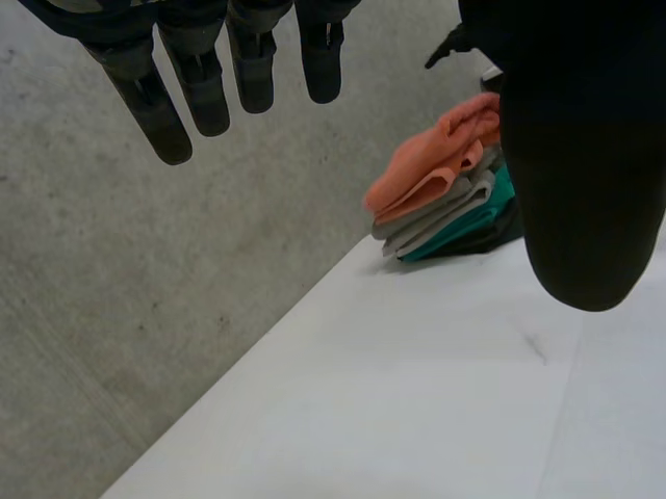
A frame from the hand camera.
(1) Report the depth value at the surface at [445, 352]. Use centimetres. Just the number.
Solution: 44
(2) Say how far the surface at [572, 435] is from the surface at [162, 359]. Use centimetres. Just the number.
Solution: 57
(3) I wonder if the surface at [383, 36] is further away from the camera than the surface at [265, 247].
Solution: yes
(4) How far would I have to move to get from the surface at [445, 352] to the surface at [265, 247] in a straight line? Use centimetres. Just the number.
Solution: 46
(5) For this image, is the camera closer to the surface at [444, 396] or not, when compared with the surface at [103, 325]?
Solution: yes
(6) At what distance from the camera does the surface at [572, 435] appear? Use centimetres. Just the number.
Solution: 29
